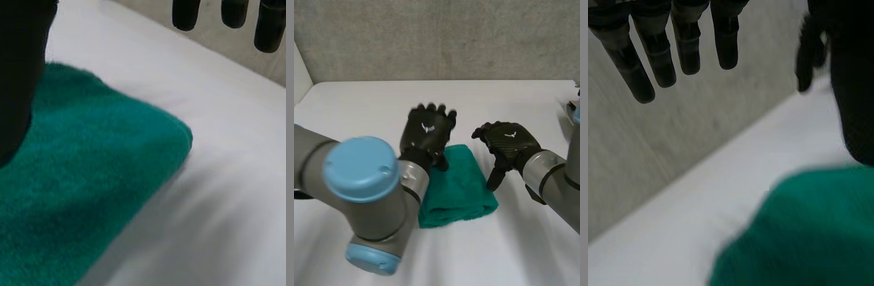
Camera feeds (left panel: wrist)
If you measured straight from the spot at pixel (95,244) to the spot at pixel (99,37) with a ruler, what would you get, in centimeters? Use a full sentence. Between the spot at pixel (95,244) and the spot at pixel (99,37), the distance is 45.0 cm.
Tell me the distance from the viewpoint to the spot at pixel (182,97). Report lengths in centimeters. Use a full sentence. In camera coordinates, the spot at pixel (182,97) has a depth of 43.1 cm.
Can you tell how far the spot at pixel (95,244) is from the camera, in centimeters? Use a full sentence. The spot at pixel (95,244) lies at roughly 19.7 cm from the camera.
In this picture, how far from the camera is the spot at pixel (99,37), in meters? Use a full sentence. Looking through the camera, the spot at pixel (99,37) is about 0.561 m away.
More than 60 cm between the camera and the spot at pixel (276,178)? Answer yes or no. no
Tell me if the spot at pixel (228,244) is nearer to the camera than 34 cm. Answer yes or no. yes
